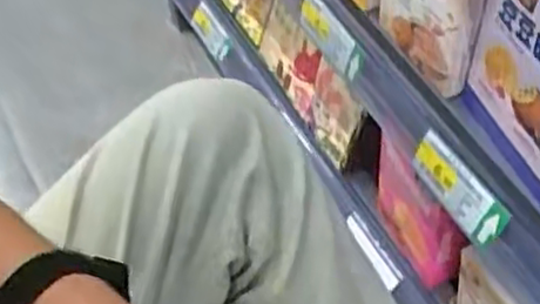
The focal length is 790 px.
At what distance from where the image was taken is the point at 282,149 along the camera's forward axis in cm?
57.5

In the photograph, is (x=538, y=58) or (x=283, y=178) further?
(x=283, y=178)

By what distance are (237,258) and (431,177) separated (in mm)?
160

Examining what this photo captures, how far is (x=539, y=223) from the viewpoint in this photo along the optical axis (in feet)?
1.731

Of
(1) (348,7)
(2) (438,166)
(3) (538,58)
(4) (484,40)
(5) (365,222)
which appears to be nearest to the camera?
(3) (538,58)

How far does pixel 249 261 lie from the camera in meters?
0.588

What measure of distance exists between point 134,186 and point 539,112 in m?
0.278

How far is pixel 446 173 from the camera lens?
23.01 inches

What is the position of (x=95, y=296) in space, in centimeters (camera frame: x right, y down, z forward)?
(-6.4, 5.4, 31.0)

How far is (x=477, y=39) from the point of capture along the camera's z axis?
21.21 inches

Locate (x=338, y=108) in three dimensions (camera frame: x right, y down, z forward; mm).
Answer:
(76, -48, 868)

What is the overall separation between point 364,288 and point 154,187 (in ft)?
0.789

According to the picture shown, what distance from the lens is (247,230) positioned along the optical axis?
577 mm

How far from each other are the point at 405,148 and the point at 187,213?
19.8 centimetres

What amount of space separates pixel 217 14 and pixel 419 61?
515 millimetres

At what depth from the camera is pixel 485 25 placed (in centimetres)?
52.4

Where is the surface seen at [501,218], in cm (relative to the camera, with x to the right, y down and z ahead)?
(16.5, 4.8, 54.8)

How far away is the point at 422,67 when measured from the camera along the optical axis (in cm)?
62.0

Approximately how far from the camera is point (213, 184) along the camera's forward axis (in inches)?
21.77

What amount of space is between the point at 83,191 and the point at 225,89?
12.6cm

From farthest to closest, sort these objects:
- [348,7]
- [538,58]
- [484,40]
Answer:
1. [348,7]
2. [484,40]
3. [538,58]

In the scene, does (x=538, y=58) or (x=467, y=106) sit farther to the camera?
(x=467, y=106)

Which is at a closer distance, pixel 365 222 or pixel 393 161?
pixel 393 161
